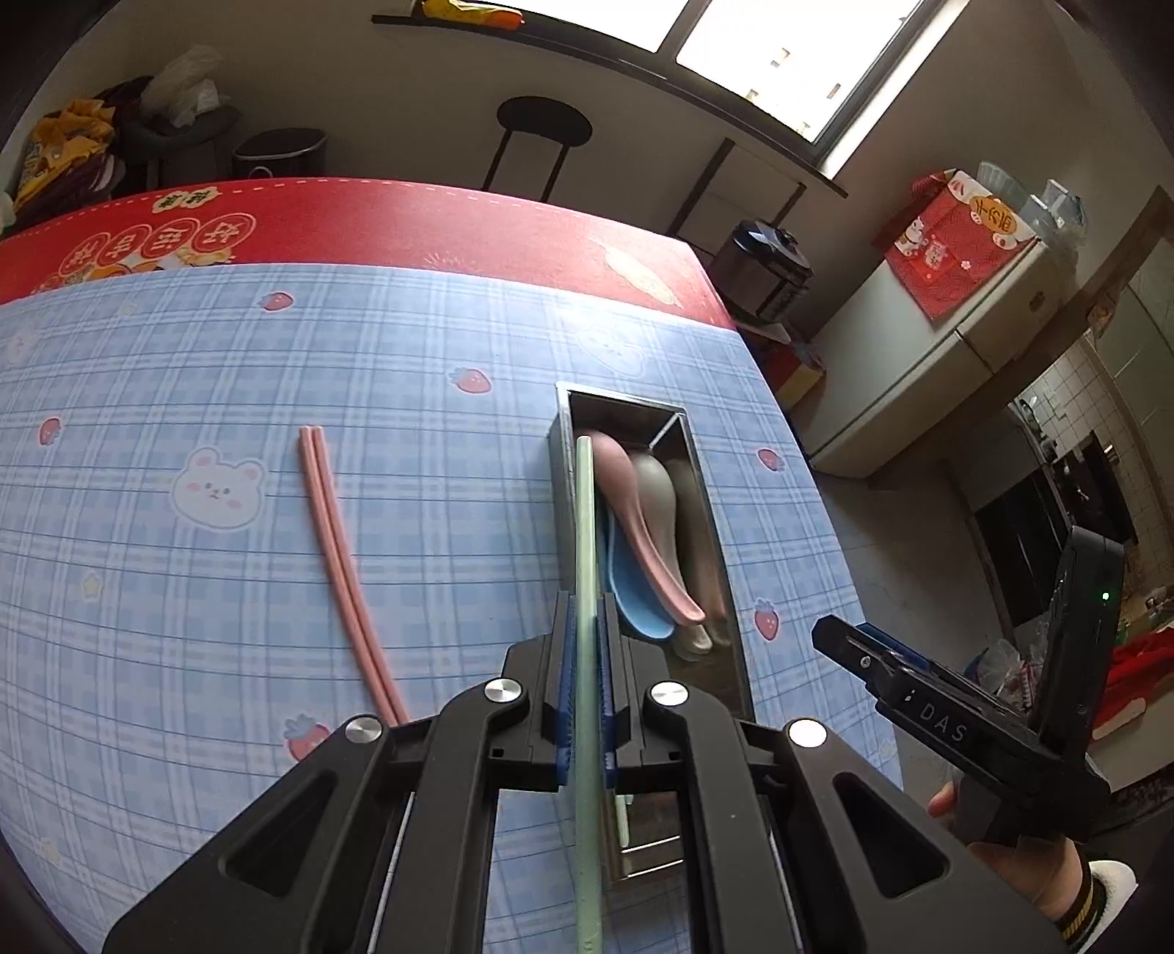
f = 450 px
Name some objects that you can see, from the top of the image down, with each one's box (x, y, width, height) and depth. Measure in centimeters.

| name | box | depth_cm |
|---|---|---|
| black stool | [482, 96, 111, 107] | 84.3 |
| metal cutlery tray | [549, 383, 204, 498] | 32.4 |
| pink chopstick | [299, 426, 111, 300] | 20.0 |
| pink spoon | [581, 430, 124, 195] | 27.4 |
| beige spoon | [630, 452, 82, 209] | 28.5 |
| blue spoon | [604, 504, 72, 137] | 25.1 |

